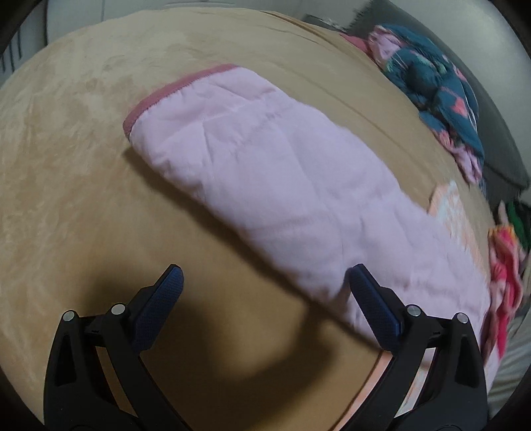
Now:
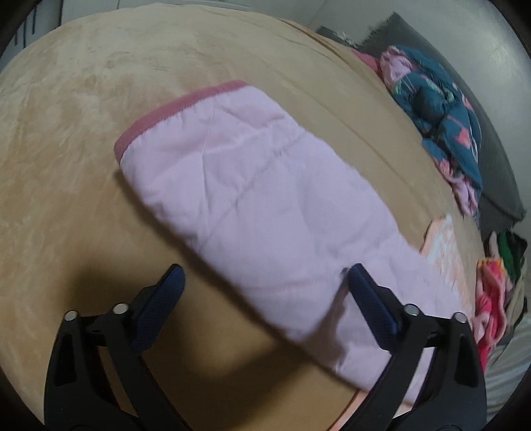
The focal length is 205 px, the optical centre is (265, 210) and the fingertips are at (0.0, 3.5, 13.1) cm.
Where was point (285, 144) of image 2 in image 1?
[277, 109]
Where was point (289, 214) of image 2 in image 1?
[285, 161]
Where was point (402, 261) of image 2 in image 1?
[407, 211]
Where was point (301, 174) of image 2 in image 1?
[295, 132]
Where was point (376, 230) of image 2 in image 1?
[375, 179]
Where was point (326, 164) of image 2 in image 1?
[317, 124]
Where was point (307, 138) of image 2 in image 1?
[298, 106]
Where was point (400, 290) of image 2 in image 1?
[409, 241]
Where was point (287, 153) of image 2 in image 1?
[280, 117]
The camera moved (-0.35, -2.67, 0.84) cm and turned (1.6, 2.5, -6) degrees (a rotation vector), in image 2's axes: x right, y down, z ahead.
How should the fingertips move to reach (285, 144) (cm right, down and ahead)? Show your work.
Match in image 1: (277, 109)
Lens distortion: too large to triangulate
Depth ~ 14.6 cm
Right of the camera ~ 1.5 cm
Down from the camera ~ -5.0 cm
From the fingertips = (right, down, depth) - fingertips = (1.5, -5.0, 14.6) - (0.0, 3.5, 13.1) = (1.5, -8.5, 1.5) cm
Would the fingertips close on that exact spot? no
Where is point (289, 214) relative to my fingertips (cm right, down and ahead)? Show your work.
Match in image 1: (285, 161)
Lens distortion: small
With the camera's turn undone = (285, 161) rotated by (-1.6, -2.5, 6) degrees = (281, 169)
Shift in y = 169 - 214 = -45 px
Pixels from centre = 169 - 210 = -41 px
Depth = (focal length * move down - pixels from centre * move ahead) / shift = (205 * (-2.67) - (-41) * 0.84) / (-45) = (-547.35 - (-34.44)) / (-45) = -512.91 / (-45) = 11.4 cm
Right of the camera = (x - centre x) * depth / focal length = (289 - 265) * 11.4 / 205 = 1.3 cm
Down from the camera = (y - centre y) * depth / focal length = (214 - 210) * 11.4 / 205 = 0.2 cm
From the fingertips = (right, down, depth) - fingertips = (1.3, 0.2, 11.4) - (0.0, 3.5, 13.1) = (1.3, -3.3, -1.7) cm
Would the fingertips close on that exact spot? no
